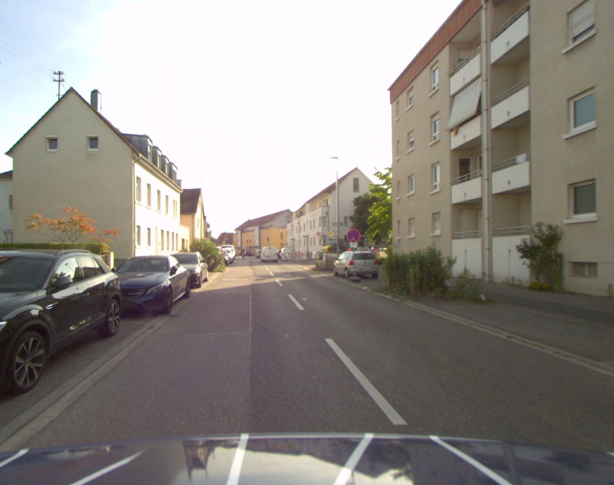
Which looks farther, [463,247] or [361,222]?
[361,222]

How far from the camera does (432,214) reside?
73.6ft

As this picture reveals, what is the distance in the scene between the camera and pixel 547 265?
45.3 feet

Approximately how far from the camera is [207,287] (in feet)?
51.0

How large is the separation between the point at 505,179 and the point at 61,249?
21.4 meters

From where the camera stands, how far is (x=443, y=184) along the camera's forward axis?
21.2m

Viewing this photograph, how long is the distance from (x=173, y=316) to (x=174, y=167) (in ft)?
95.7

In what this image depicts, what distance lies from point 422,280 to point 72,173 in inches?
858

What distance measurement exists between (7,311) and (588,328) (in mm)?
10612

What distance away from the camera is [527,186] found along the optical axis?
15.2 m

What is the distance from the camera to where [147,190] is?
84.1 feet

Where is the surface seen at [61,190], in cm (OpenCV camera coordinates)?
(-1614, -344, 2166)

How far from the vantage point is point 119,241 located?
72.8 feet

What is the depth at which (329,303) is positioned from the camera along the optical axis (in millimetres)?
11852

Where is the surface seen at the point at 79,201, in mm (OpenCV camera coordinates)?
(-14984, -2665, 21847)

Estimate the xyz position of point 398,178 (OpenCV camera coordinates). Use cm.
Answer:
(594, -439, 2715)

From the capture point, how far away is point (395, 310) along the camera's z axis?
10941mm

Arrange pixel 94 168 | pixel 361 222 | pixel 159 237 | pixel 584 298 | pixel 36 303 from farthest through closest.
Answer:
pixel 361 222, pixel 159 237, pixel 94 168, pixel 584 298, pixel 36 303

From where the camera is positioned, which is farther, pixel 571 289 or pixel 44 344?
pixel 571 289

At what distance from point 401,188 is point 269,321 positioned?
20.2m

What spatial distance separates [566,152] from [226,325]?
1244cm

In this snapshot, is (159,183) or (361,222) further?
(361,222)

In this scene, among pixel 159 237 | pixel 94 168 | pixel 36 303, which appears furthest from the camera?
pixel 159 237
